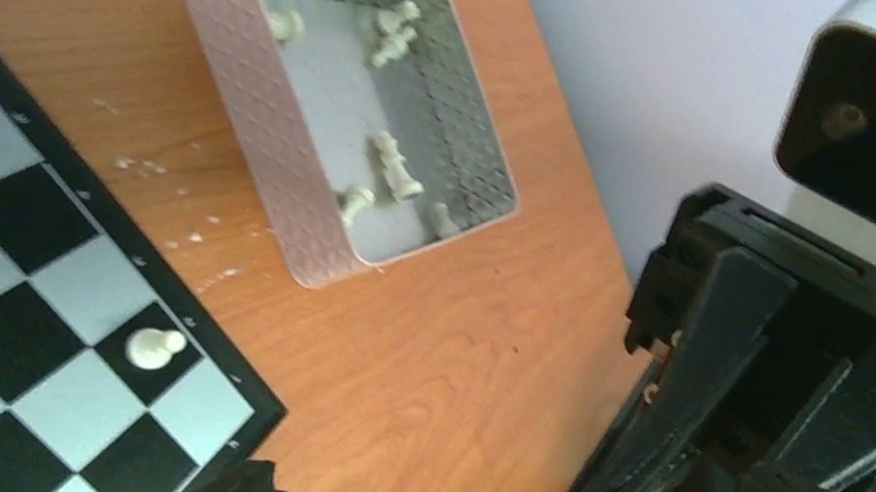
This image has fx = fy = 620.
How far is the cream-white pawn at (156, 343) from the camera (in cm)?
23.2
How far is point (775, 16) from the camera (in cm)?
61.6
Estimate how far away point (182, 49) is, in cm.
30.3
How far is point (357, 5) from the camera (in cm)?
41.1
